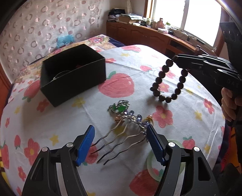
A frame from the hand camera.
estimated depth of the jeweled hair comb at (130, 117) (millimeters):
147
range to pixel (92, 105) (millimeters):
161
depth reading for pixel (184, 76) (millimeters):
121
